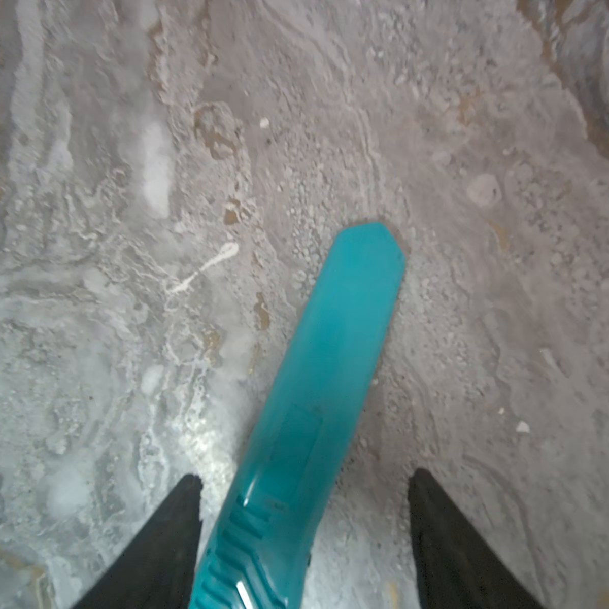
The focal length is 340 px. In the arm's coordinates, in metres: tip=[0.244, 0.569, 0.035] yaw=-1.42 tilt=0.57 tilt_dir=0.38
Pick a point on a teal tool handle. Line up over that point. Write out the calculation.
Teal tool handle: pixel (258, 548)
Going straight down, the gripper lands at: (294, 489)
Gap right in the picture ≈ -0.009 m
Gap up in the picture ≈ -0.013 m
Picture right, in the arm's axes = (cos(yaw), sin(yaw)) = (cos(-1.42), sin(-1.42)) = (0.150, -0.989)
Picture up, in the arm's axes = (-sin(yaw), cos(yaw)) = (0.989, 0.150)
Move = gap right × picture right + gap up × picture up = -0.009 × (0.150, -0.989) + (-0.013) × (0.989, 0.150) = (-0.014, 0.007) m
Target = tip + move = (0.244, 0.569) + (-0.014, 0.007) = (0.230, 0.576) m
Distance to move = √((-0.014)² + 0.007²) = 0.016 m
Lined up before moving (within 0.02 m)? 0.016 < 0.02, so yes
